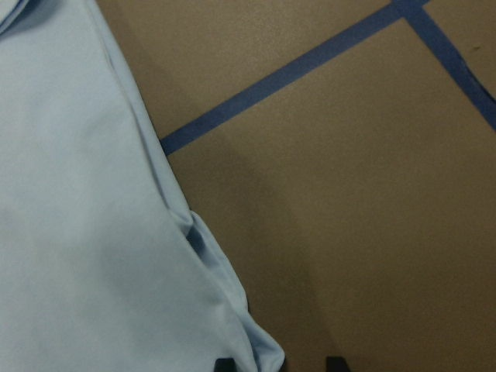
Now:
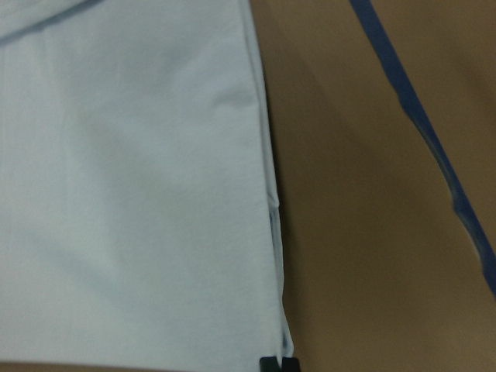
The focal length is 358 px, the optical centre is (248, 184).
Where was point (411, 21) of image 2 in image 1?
out of view
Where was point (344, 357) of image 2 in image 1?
out of view
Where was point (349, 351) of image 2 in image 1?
out of view
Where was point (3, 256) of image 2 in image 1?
out of view
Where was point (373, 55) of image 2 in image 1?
out of view
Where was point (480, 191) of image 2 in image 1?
out of view
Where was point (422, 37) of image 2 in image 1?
out of view
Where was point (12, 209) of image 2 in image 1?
out of view
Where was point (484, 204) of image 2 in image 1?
out of view
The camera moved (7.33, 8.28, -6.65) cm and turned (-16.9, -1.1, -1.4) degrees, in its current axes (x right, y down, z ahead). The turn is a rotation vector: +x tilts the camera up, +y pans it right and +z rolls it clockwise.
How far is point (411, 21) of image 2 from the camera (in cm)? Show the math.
Match in image 1: out of view, so can't triangulate
Estimated depth ≈ 20.2 cm
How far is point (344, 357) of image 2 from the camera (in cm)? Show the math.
Match in image 1: out of view, so can't triangulate
Estimated depth ≈ 22.6 cm
